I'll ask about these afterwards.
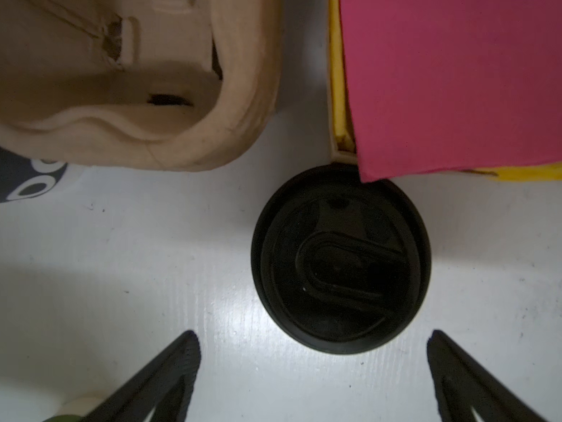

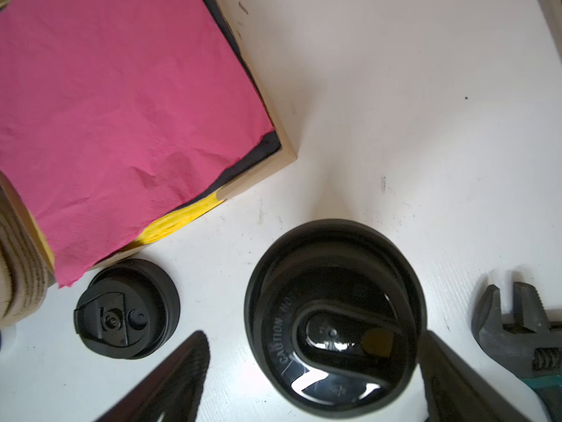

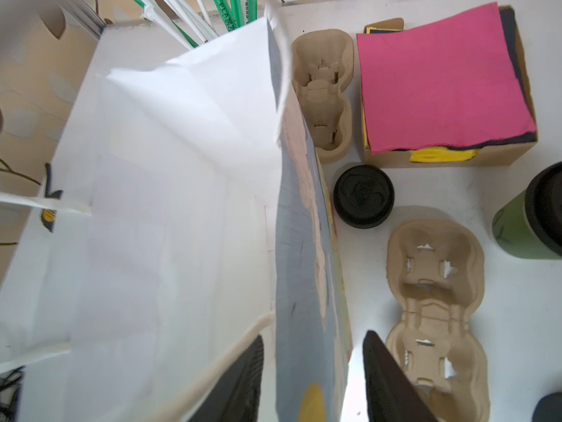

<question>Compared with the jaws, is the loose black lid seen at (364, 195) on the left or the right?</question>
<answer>Right, that's it.</answer>
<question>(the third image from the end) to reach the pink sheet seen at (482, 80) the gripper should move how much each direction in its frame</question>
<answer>Approximately 6.0cm right, 8.7cm up and 3.1cm forward.</answer>
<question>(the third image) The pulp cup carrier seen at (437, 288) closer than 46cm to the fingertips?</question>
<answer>yes</answer>
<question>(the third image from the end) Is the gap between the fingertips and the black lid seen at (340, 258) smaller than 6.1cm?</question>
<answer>yes</answer>
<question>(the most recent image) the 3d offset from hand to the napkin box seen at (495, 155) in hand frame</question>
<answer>Approximately 24.3cm right, 0.2cm up and 24.8cm forward.</answer>
